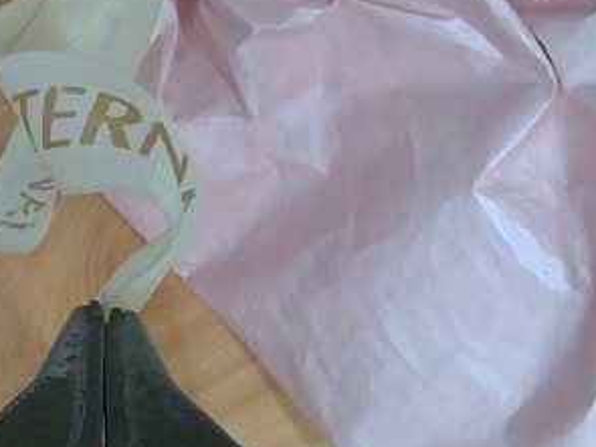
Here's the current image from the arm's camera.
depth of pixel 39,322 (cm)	23.7
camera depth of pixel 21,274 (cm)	23.1
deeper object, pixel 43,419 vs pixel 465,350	pixel 465,350
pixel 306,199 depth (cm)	19.9
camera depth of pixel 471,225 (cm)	18.0
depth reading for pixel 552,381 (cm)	19.3
